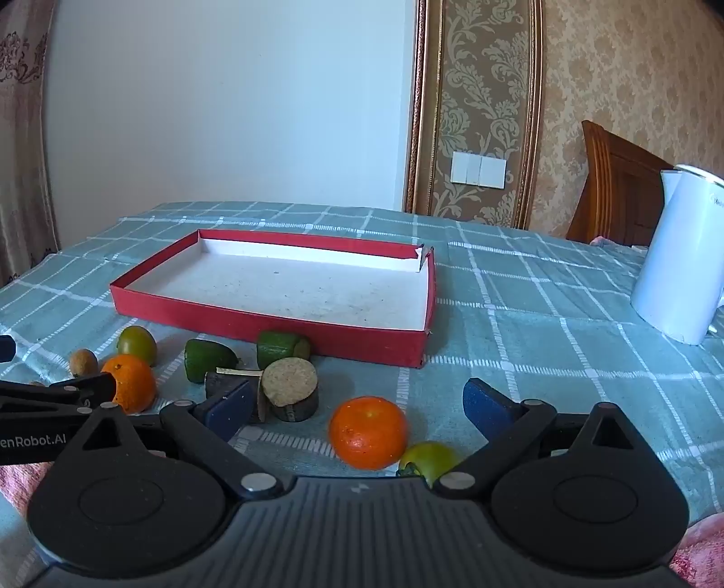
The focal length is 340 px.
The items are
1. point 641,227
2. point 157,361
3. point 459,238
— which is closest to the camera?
point 157,361

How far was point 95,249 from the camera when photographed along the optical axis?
465mm

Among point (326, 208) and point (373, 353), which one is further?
point (326, 208)

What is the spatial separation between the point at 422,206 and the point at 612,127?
87.2 centimetres

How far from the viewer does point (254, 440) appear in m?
0.189

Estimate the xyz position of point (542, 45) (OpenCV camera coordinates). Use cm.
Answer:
(56.5, -78.8, 70.1)

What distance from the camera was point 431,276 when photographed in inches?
13.62

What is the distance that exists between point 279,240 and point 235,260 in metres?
0.064

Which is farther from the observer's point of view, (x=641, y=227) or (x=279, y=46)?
(x=641, y=227)

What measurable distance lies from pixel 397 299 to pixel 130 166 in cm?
98.6

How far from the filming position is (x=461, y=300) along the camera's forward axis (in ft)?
1.214

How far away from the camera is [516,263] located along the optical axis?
490 millimetres

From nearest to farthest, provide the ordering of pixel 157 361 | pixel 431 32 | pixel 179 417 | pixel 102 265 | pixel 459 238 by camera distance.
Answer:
pixel 179 417 < pixel 157 361 < pixel 102 265 < pixel 459 238 < pixel 431 32

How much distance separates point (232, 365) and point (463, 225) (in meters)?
0.562

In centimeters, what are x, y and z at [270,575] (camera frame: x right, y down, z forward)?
(-1.2, 3.8, 3.5)

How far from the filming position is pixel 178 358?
0.252 m

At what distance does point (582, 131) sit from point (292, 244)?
111.4cm

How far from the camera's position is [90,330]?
0.268 metres

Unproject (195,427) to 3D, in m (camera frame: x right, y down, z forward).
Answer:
(-0.040, 0.031, 0.071)

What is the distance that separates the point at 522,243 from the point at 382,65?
646 mm

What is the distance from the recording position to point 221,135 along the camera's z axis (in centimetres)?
83.8

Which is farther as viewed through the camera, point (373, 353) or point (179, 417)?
point (373, 353)

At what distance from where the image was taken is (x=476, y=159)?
86.6cm
